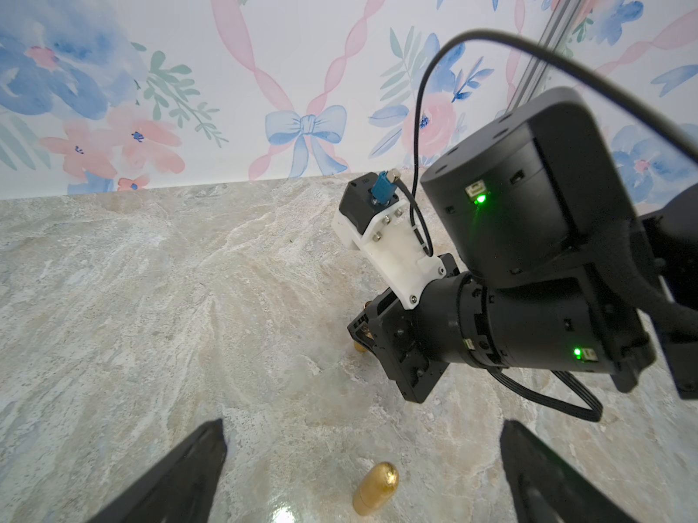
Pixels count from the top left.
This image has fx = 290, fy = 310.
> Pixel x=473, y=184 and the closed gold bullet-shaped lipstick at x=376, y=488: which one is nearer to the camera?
It looks like pixel x=473, y=184 is nearer.
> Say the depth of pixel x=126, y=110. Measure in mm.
Close to 388 mm.
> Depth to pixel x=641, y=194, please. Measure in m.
Estimated at 0.53 m.
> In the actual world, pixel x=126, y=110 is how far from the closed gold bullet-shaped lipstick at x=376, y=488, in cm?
Around 48 cm, point to point.
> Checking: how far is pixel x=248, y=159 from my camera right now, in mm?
Close to 495 mm.
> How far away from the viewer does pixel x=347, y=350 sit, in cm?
I'd say 31 cm.
